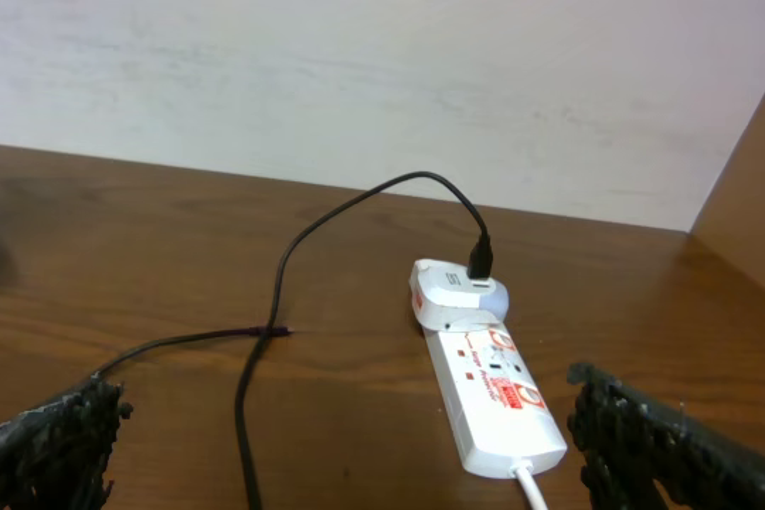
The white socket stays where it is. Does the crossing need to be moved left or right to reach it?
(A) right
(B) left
A
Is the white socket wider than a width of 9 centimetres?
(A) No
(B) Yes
A
